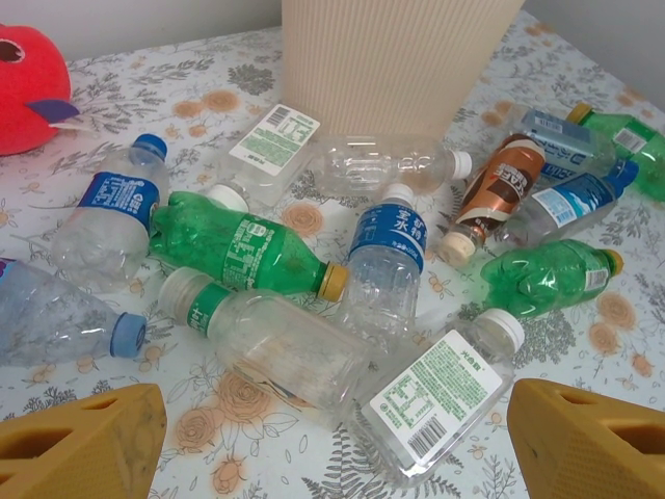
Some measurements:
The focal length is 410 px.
Suppose the white label at <285, 130> is moved to where the brown bottle at <506, 179> now sits. Which way does it go in the image, right or left? right
If columns are counted from the image's left edge, is the blue label at <393, 226>'s column number minus the brown bottle at <506, 179>'s positive or negative? negative
Which object has less sideways clearance from the picture's right border, the white label at <285, 130> or the blue label at <393, 226>? the blue label
